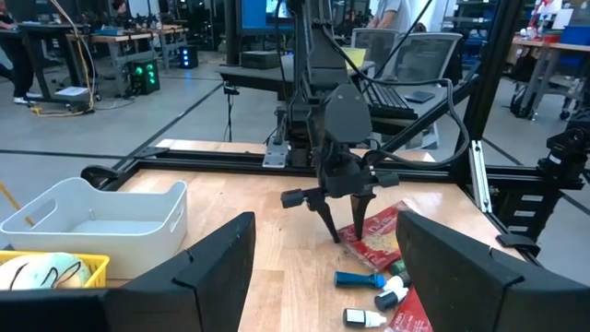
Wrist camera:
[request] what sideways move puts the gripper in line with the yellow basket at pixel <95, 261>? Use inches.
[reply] Approximately 9.9 inches left.
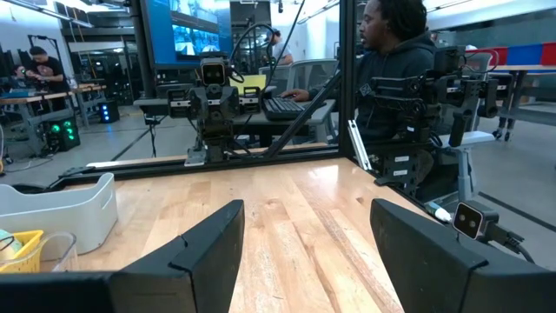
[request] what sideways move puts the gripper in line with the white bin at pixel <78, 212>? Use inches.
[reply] Approximately 11.6 inches left.
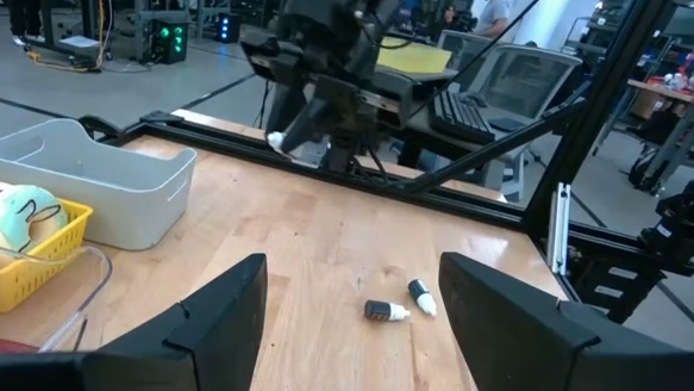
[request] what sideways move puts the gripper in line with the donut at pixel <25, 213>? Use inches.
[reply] Approximately 10.3 inches left.
